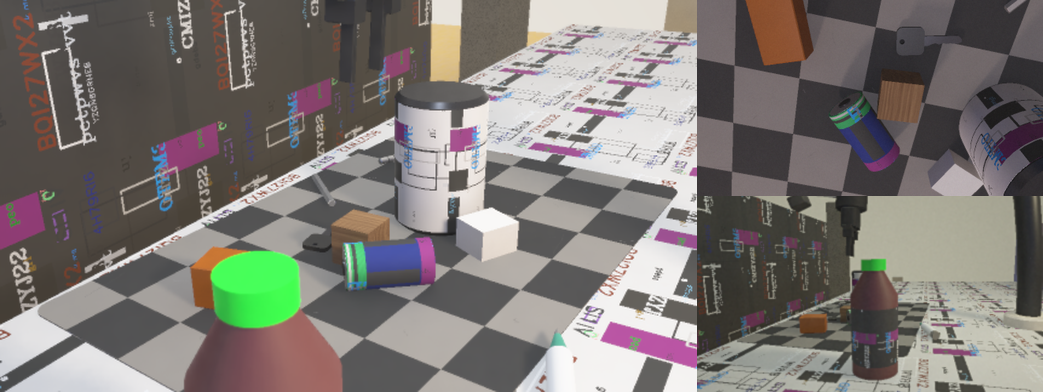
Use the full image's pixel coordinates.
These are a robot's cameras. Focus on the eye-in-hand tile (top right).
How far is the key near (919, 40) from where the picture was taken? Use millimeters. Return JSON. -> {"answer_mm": 242}
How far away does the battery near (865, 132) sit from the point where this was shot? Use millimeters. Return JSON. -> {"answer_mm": 242}
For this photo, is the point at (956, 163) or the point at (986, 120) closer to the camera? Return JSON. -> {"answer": "point at (986, 120)"}
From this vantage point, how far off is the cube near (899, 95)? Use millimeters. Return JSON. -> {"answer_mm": 230}
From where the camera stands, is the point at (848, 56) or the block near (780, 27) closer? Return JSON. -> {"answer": "block near (780, 27)"}
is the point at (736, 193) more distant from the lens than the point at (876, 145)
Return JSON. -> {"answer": true}
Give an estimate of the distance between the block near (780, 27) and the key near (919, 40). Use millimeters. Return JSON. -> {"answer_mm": 104}
